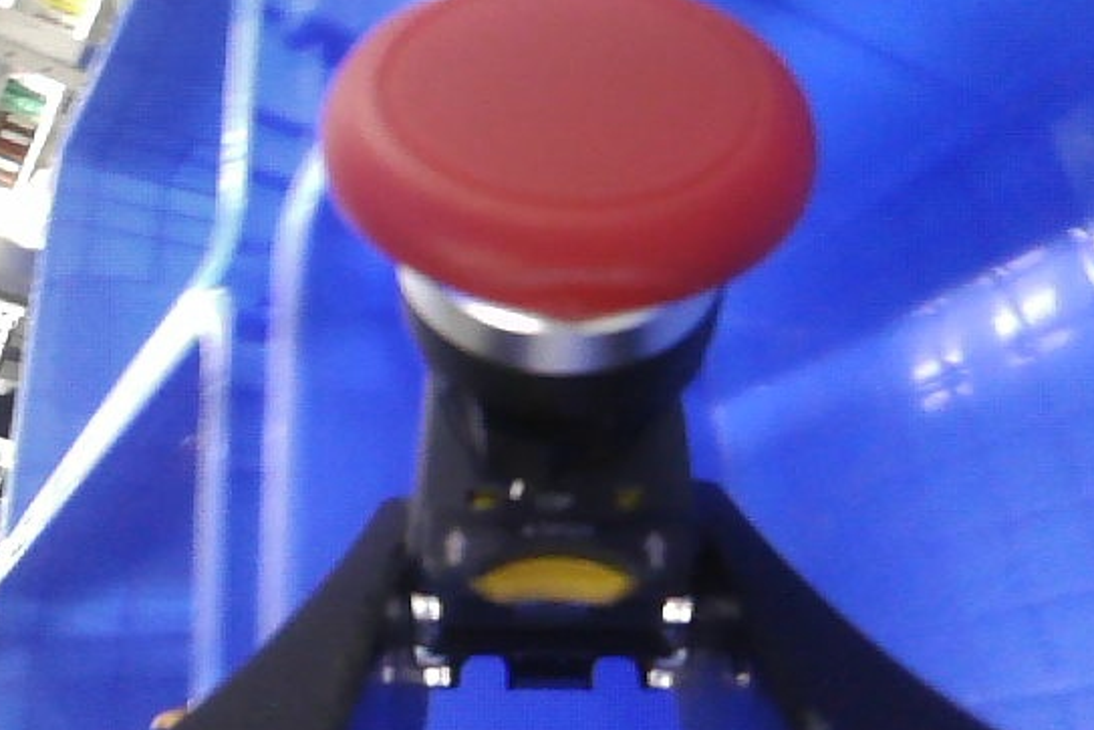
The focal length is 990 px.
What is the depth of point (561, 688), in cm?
9.9
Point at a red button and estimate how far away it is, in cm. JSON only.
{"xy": [575, 146], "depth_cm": 7.1}
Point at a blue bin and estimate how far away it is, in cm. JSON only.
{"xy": [937, 392], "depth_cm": 29.2}
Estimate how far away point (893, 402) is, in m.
0.30
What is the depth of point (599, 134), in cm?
7.1
